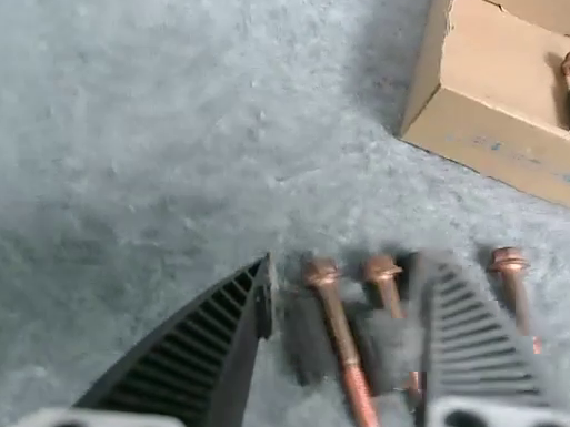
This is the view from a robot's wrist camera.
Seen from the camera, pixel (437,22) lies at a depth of 283 millimetres.
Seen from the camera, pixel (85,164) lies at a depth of 232 millimetres.
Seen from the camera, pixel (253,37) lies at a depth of 287 millimetres.
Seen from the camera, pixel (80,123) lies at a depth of 241 millimetres.
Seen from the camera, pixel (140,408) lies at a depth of 86 millimetres.
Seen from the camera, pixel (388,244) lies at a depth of 248 millimetres.
